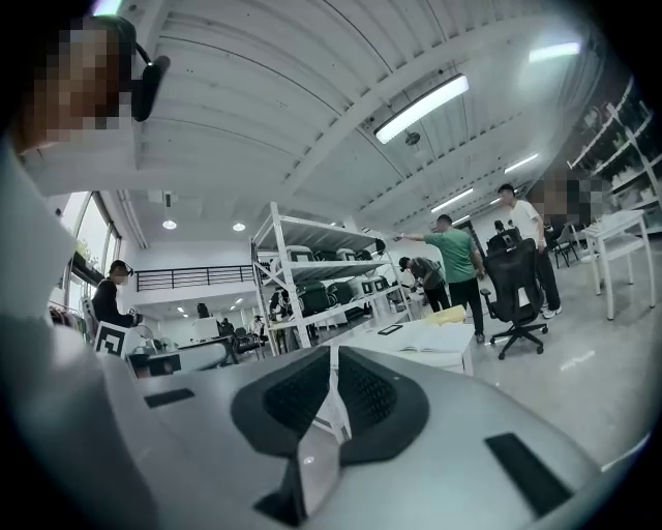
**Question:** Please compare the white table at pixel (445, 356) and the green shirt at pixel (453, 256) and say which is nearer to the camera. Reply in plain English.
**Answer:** The white table is closest.

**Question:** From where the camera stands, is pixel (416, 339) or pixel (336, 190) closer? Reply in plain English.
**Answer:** Pixel (416, 339) is nearer the lens.

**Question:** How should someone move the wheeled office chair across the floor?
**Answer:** Hold it by the backrest and roll it gently on its wheels.

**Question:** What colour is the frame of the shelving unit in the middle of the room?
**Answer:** The shelving frame is white.

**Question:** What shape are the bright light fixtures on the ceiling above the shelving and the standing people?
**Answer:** They are long, thin rectangles.

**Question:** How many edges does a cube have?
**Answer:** A cube has twelve edges.

